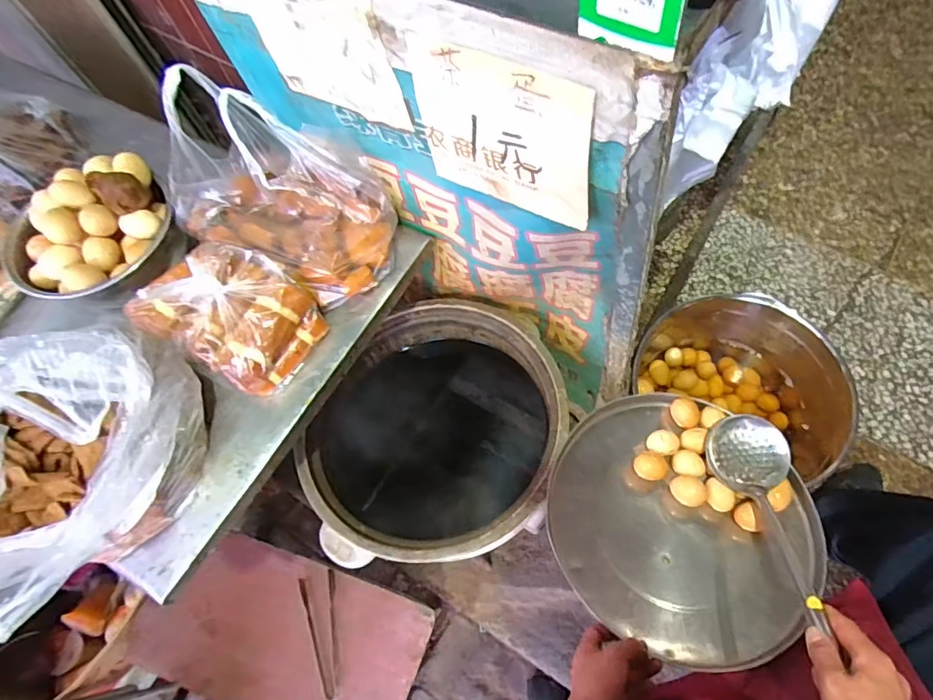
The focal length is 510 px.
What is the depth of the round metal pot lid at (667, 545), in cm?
72.8
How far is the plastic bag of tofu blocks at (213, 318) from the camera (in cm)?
69.7
